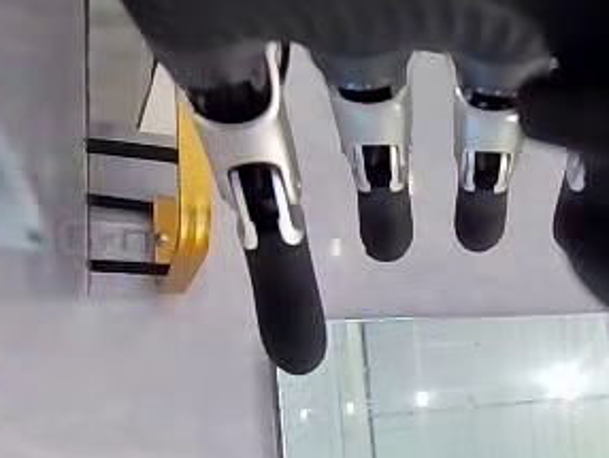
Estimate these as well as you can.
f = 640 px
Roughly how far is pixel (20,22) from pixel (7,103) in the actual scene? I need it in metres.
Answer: 0.044 metres.
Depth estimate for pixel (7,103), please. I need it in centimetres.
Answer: 38.5 centimetres.
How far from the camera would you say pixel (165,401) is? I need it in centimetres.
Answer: 37.0 centimetres.
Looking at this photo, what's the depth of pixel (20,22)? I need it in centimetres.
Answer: 39.5 centimetres.
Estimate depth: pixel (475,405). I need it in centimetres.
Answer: 43.0 centimetres.
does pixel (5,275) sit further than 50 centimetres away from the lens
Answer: No.
